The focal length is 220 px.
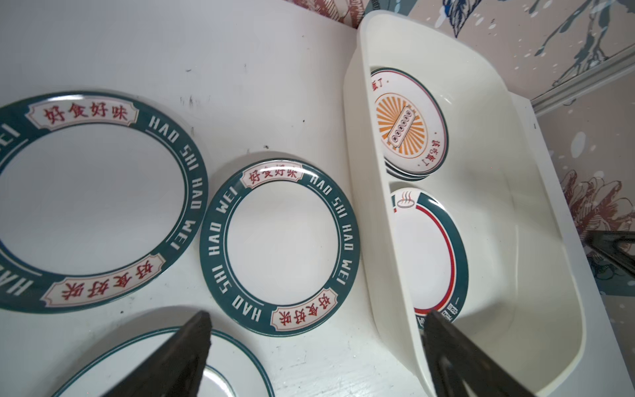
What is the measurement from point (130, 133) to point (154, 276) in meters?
0.14

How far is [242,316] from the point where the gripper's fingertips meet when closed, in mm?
150

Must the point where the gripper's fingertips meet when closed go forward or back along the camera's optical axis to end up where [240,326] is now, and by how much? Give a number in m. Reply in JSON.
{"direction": "forward", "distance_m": 0.129}

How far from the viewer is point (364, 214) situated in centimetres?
27.7

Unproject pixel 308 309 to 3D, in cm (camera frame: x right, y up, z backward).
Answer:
(-0.8, -11.8, -24.4)

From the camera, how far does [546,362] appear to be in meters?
0.28

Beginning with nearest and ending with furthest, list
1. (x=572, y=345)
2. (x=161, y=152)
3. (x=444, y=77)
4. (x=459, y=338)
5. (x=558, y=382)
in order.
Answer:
(x=459, y=338), (x=161, y=152), (x=558, y=382), (x=572, y=345), (x=444, y=77)

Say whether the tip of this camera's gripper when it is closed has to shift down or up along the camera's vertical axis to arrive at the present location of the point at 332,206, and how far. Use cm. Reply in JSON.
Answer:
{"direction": "up", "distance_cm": 3.5}

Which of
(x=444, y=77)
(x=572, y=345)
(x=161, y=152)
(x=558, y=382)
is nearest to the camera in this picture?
(x=161, y=152)

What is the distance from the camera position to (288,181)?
10.89 inches

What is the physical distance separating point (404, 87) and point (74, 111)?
0.43 m

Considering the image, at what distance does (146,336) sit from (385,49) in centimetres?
44.4

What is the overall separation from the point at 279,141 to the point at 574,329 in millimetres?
465

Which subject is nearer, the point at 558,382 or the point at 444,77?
the point at 558,382

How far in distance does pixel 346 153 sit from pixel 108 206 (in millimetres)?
277

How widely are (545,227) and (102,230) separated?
0.57 meters

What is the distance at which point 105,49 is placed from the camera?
242 millimetres

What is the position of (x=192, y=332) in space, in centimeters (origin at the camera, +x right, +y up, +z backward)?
(-4.5, -4.7, -8.1)

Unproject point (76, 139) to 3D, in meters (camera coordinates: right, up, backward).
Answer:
(-0.221, 0.046, -0.206)

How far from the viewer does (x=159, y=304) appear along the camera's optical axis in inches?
8.00

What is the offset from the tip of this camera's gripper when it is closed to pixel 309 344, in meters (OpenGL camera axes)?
(-0.006, -0.103, -0.150)

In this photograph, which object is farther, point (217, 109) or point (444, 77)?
point (444, 77)

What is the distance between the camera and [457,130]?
453 mm

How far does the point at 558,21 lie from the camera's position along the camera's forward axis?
46.7 centimetres

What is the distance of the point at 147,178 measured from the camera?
0.22 meters

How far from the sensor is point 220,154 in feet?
0.86

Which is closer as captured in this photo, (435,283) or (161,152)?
(161,152)
